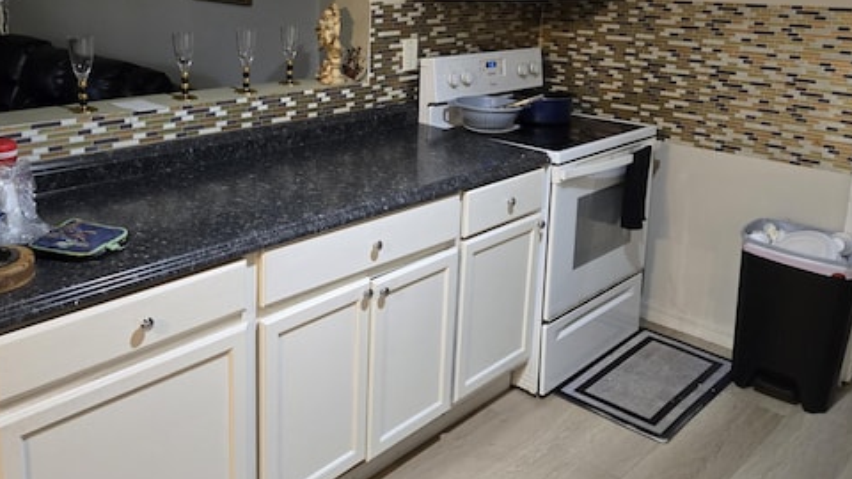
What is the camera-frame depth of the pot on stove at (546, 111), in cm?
302.0
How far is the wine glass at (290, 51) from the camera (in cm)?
271.5
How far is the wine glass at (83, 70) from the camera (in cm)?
220.9
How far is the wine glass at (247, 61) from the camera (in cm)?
256.4
